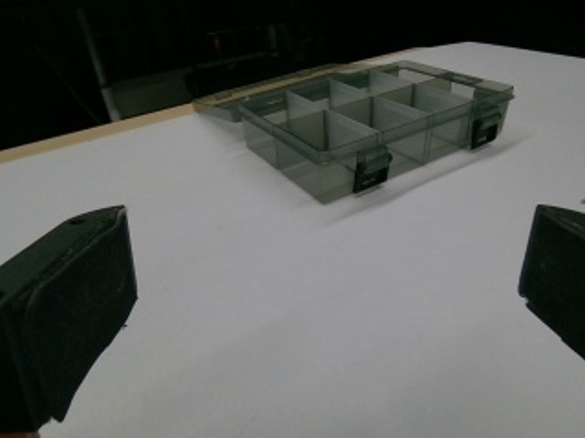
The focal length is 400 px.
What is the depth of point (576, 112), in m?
0.38
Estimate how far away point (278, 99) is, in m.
0.36
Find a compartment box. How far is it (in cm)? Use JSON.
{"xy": [346, 123], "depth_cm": 29.7}
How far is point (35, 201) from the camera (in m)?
0.31
